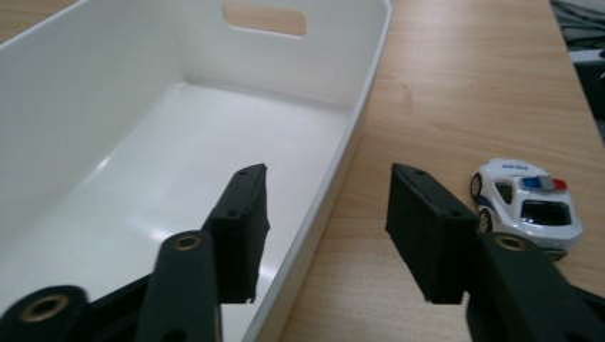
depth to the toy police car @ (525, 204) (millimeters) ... 163
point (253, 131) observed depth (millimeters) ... 256
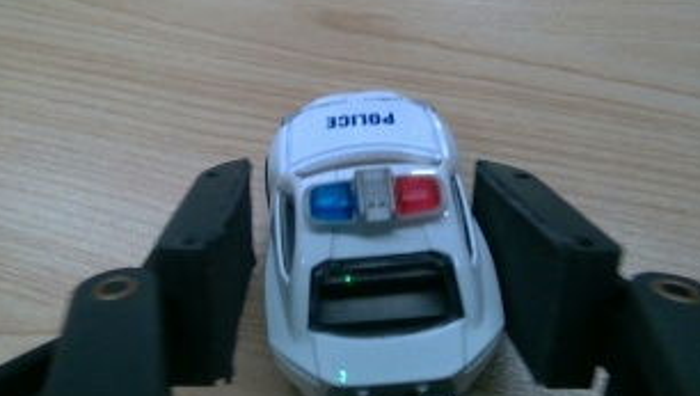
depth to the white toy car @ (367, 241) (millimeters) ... 83
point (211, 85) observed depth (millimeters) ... 135
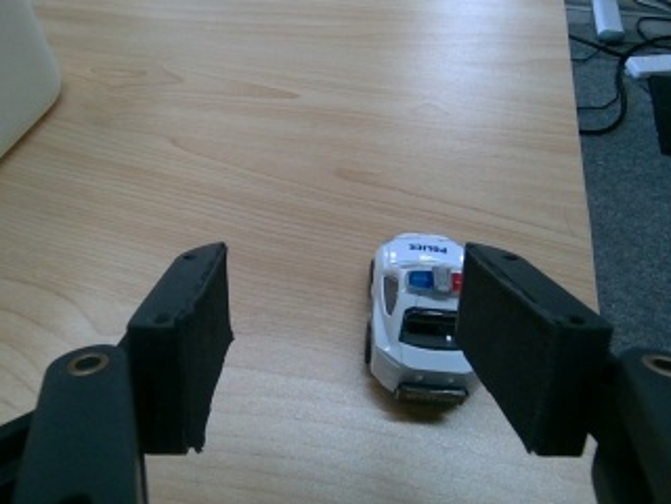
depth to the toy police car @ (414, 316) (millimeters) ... 149
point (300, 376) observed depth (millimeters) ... 169
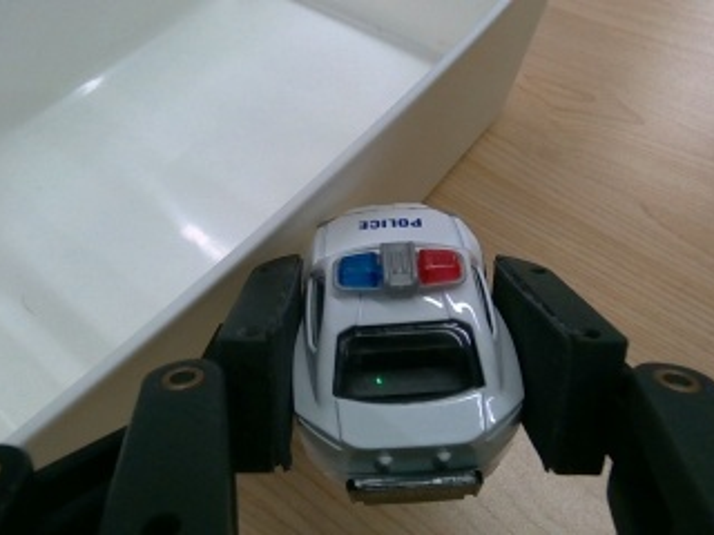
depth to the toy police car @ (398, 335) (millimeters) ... 83
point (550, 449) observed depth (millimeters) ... 78
